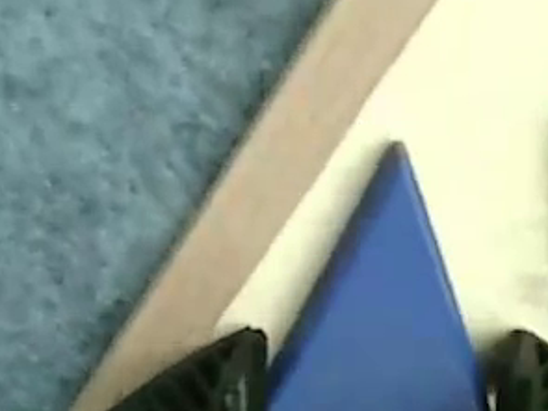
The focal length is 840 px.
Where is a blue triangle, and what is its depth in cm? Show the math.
Location: (378, 382)
Opposite edges: (272, 398), (468, 341)
Apparent size = √((468 - 272)² + (398 - 341)²) = 204 px
Actual size ≈ 2.8 cm
Depth = focal length · actual size / apparent size = 840 · 2.8 / 204 = 11.5 cm
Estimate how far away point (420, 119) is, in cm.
10.8
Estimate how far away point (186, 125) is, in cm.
10.7
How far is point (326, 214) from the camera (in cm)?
11.4
